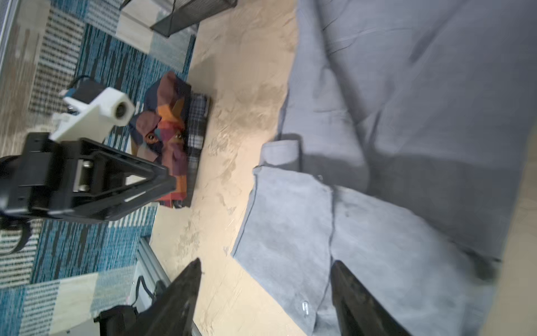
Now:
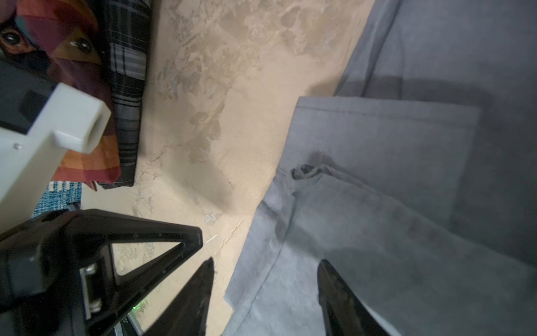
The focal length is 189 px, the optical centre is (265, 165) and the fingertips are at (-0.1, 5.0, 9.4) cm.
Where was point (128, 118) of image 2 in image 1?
[192, 168]
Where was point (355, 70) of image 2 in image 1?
[283, 130]
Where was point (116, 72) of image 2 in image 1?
[190, 146]
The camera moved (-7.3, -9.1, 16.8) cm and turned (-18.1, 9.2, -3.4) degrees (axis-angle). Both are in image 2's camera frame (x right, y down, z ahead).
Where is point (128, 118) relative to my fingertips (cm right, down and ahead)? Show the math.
Match in image 1: (192, 168)
Lens distortion: small
With the camera's turn undone = (192, 168) rotated by (18.1, -9.2, 3.4) degrees = (151, 98)
Disparity in x = 151 - 128 = 23 px
Pixels from centre = 151 - 265 = -114 px
Depth = (focal length * move right - pixels from centre * move ahead) / disparity = (189 * (-7.3) - (-114) * 16.8) / 23 = (-1379.7 - (-1915.2)) / 23 = 535.5 / 23 = 23.3 cm
Right of the camera: about -17.0 cm
Down from the camera: about -5.5 cm
From the fingertips = (right, down, depth) - fingertips = (-17.0, -5.5, 23.3) - (-0.1, 5.0, 9.4) = (-16.9, -10.5, 13.9) cm
Would closing now pinch that exact spot? no
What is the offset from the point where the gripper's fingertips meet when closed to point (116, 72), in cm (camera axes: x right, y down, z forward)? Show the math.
Match in image 1: (190, 146)
Lens distortion: small
With the camera's turn undone = (190, 146) rotated by (18.1, -9.2, 3.4) degrees = (146, 70)
Disparity in x = 146 - 116 = 30 px
Pixels from centre = 146 - 265 = -119 px
Depth = (focal length * move right - pixels from centre * move ahead) / disparity = (189 * (-7.3) - (-119) * 16.8) / 30 = (-1379.7 - (-1999.2)) / 30 = 619.5 / 30 = 20.6 cm
Right of the camera: about -16.2 cm
Down from the camera: about -9.5 cm
From the fingertips = (right, down, depth) - fingertips = (-16.2, -9.5, 20.6) - (-0.1, 5.0, 9.4) = (-16.1, -14.5, 11.2) cm
Would closing now pinch that exact spot? no
